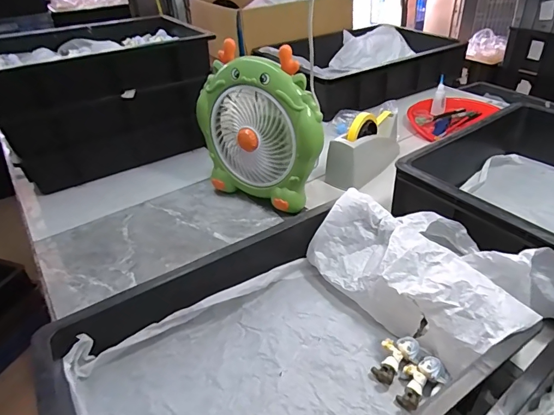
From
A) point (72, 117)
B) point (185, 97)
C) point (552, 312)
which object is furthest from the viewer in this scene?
point (185, 97)

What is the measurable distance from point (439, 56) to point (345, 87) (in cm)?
33.3

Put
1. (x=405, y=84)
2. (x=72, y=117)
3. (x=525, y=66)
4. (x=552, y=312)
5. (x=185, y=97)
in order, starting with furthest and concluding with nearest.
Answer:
(x=525, y=66) > (x=405, y=84) > (x=185, y=97) > (x=72, y=117) > (x=552, y=312)

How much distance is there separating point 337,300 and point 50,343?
339mm

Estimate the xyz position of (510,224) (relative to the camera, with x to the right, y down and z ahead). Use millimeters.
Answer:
(297, 22, 469)

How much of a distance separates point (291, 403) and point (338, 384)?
57 mm

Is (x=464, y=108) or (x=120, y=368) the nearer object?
(x=120, y=368)

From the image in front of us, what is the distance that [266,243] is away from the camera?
0.528 metres

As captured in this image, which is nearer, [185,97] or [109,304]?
[109,304]

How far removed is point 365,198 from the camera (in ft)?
1.763

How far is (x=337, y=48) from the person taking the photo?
4.511ft

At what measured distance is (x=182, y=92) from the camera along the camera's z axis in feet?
2.912

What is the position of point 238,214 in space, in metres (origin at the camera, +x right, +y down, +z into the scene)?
(-0.071, 0.013, 0.727)

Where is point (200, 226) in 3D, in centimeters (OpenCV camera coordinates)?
(-13.8, 3.5, 71.6)

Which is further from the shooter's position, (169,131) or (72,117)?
(169,131)

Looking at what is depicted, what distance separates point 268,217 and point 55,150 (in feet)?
1.646

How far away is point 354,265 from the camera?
0.512m

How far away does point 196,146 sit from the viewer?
1031 mm

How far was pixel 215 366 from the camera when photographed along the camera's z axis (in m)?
0.463

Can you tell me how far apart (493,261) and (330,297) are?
215 mm

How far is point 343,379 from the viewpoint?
430mm

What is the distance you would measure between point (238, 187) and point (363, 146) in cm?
25.7

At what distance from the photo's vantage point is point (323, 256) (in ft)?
1.776
